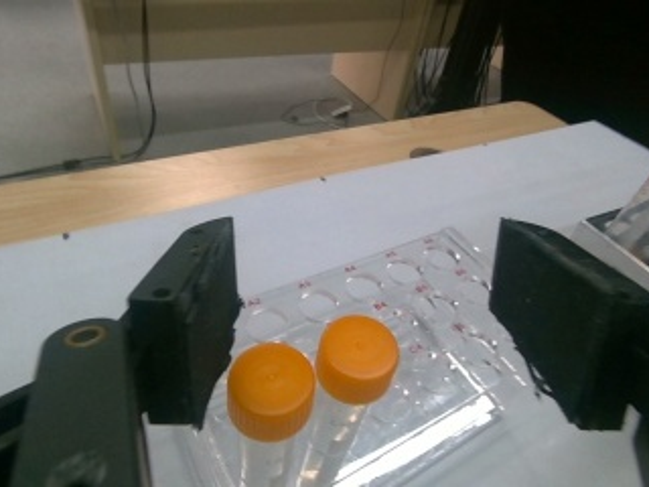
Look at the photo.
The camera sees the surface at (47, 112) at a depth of 169.2 centimetres.
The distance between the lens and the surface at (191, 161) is 40.8 centimetres.
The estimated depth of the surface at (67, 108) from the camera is 173.8 centimetres.
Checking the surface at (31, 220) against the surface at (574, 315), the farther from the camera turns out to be the surface at (31, 220).
